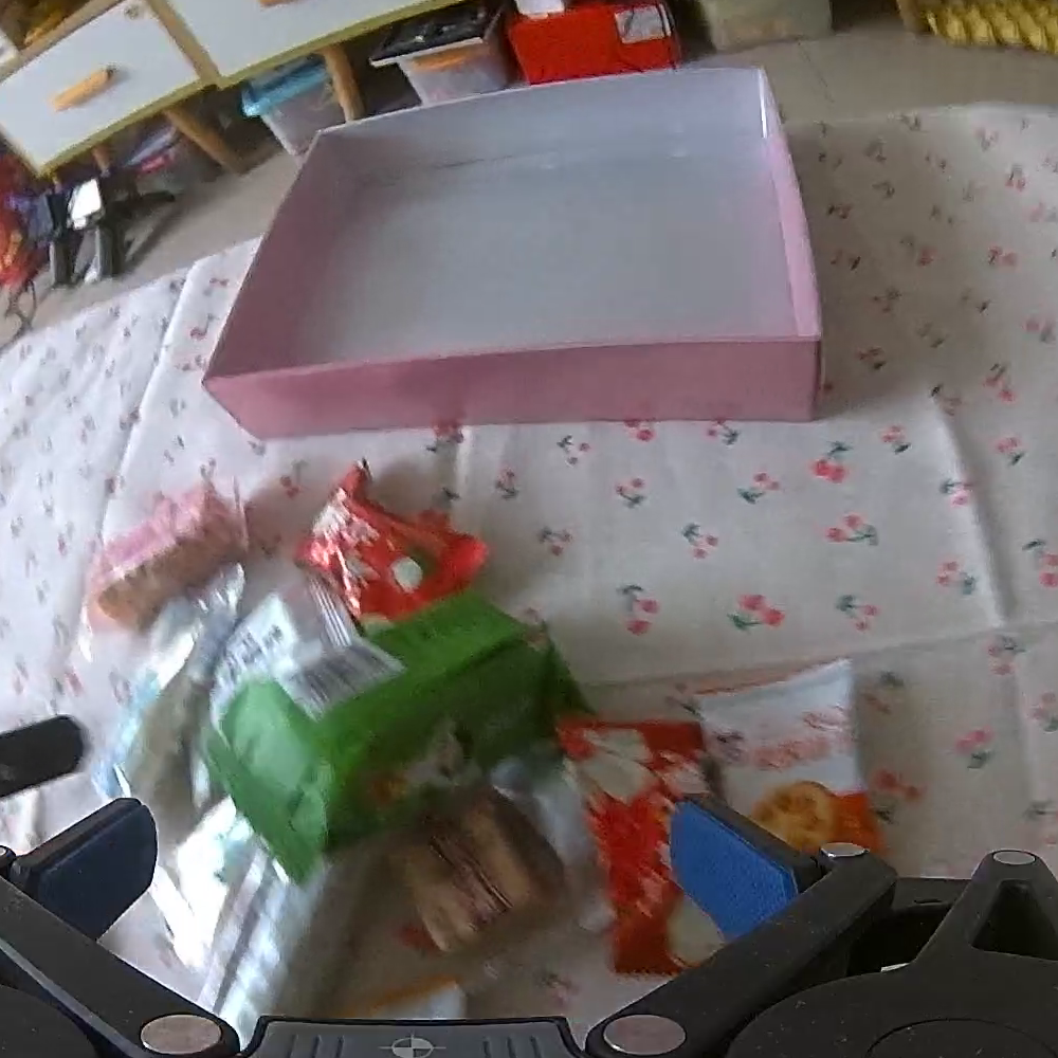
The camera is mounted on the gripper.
Going by the picture alone, is the green snack pack up or down from the cherry-print cloth at <1015, 521>? Select one.
a. down b. up
a.
Is the green snack pack too wide to fit between the fingers when they open to 10 centimeters?
a. Yes b. No
b.
So in this shot, is the cherry-print cloth at <1015, 521> right or left of the green snack pack?
a. left b. right
b.
Going by the photo, to move the pink box at <585, 249> to where the cherry-print cloth at <1015, 521> is, would you go right or left?
a. right b. left
a.
Which way in the image, up or down, should the robot move the pink box at <585, 249> to put it at the cherry-print cloth at <1015, 521>?
a. down b. up
a.
depth relative to the camera, the pink box at <585, 249> vs the cherry-print cloth at <1015, 521>: farther or closer?
a. farther b. closer
a.
What depth direction, closer to the camera or farther from it, takes the pink box at <585, 249> to the green snack pack?
a. farther b. closer
b.
